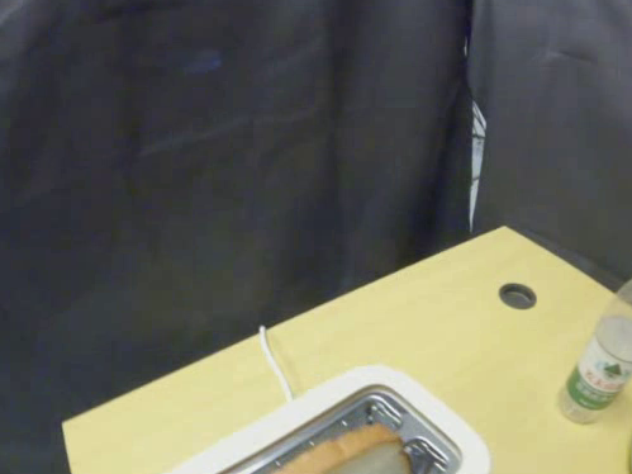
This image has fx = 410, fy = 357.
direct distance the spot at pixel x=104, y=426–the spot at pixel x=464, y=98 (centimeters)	80.4
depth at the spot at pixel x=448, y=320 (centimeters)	50.8
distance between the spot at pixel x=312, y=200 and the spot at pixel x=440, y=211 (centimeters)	27.2
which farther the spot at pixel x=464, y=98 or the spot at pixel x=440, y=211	spot at pixel x=440, y=211
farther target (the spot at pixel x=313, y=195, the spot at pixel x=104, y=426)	spot at pixel x=313, y=195
